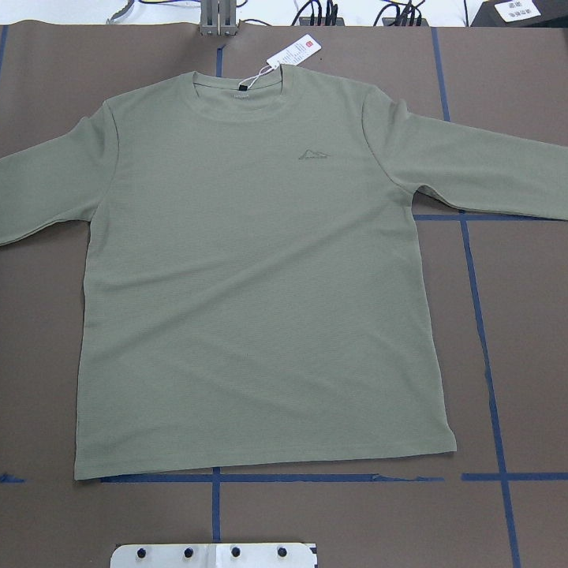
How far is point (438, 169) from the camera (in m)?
0.93
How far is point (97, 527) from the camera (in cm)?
73.4
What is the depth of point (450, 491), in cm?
75.7
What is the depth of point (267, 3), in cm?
120.2
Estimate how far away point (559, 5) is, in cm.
112.2
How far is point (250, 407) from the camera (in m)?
0.79
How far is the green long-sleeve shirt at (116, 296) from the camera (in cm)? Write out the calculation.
Opposite edges: (100, 114), (132, 477)
Physical size ≈ 59.8 cm
Size in pixels = √((132 - 100)² + (477 - 114)²) = 364 px
Focal length ≈ 550 px
Depth = focal length · physical size / size in pixels = 550 · 59.8 / 364 = 90.4 cm
